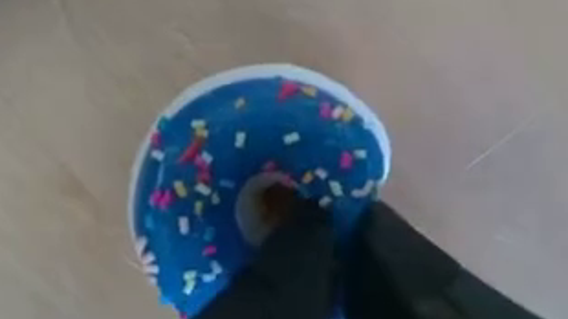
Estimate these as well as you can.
The Euclidean distance from the blue donut @ (255, 182) to the surface at (488, 6) measures six centimetres.
In this image, the depth of the blue donut @ (255, 182) is roughly ten centimetres.
Of the two, the surface at (436, 266) and the surface at (433, 121), the one nearest the camera is the surface at (436, 266).
The camera depth at the surface at (458, 250) is twelve centimetres.
The camera sees the surface at (488, 6) at a depth of eleven centimetres.
